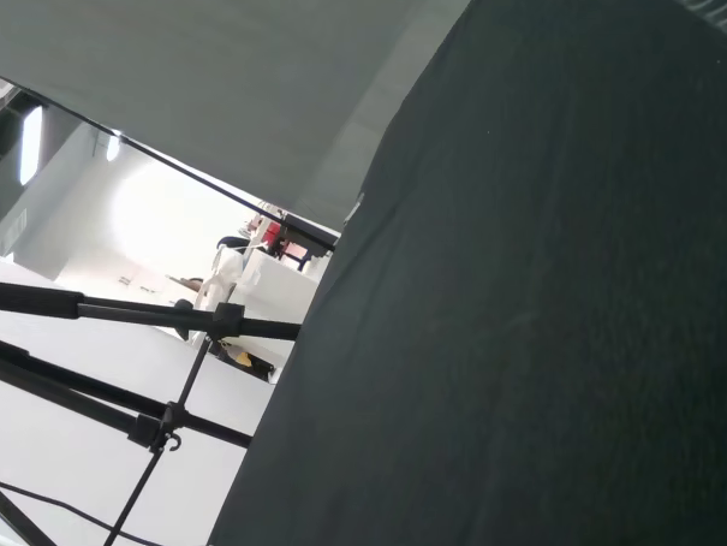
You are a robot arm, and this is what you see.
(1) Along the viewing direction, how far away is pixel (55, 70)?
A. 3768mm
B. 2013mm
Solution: B.
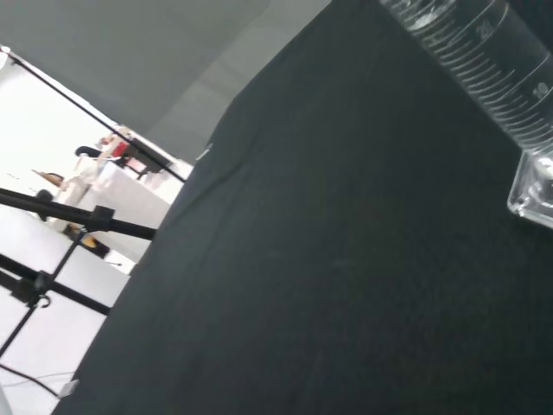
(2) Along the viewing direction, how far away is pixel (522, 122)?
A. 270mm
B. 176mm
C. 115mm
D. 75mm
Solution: B.
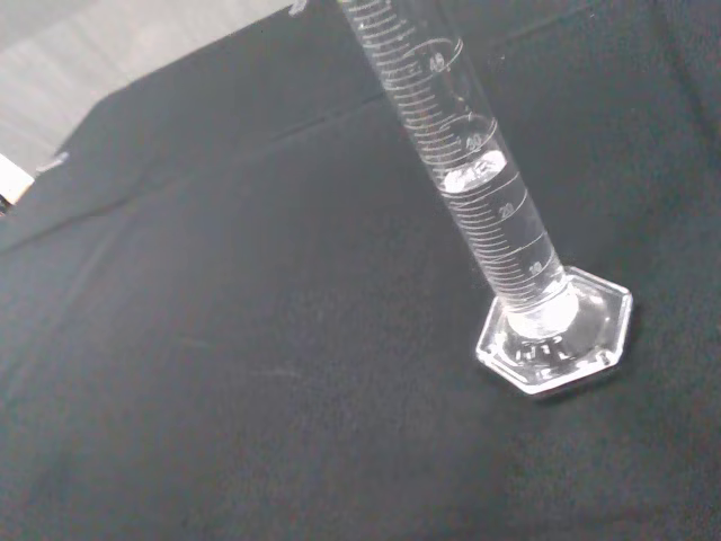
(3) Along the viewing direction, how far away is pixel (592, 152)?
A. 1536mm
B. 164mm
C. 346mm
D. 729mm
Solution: C.
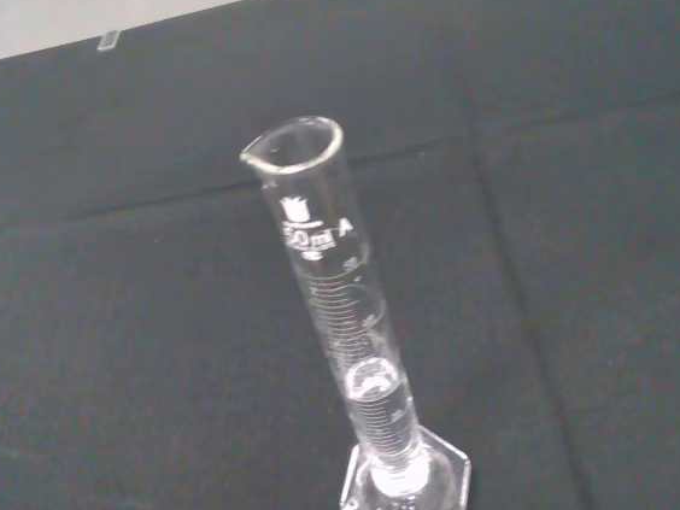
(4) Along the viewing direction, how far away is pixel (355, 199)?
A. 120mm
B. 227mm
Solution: B.
